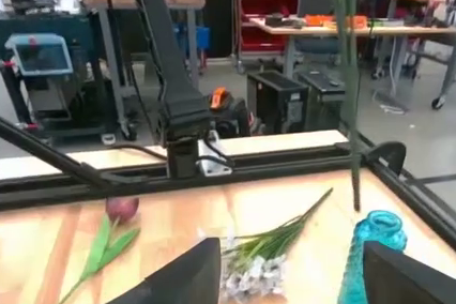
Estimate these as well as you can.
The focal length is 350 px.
[request] To tow the broad green leaf at (101,242) over to the blue vase at (379,228), which way should the robot drag it, left or right?
[reply] right
[request] From the camera's view, to catch the broad green leaf at (101,242) before it topples sideways into the blue vase at (379,228), put the support on its right or left side?
[reply] right
